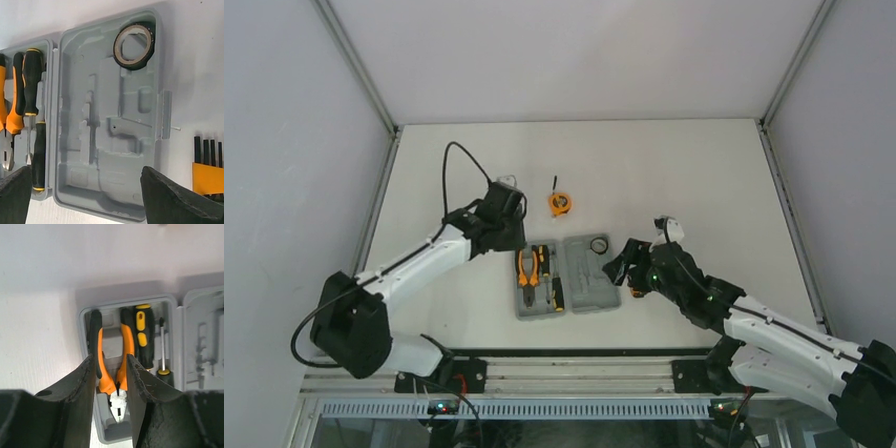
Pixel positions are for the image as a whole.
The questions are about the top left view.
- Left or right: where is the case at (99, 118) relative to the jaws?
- Right
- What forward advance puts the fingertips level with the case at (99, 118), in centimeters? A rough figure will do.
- About 10 cm
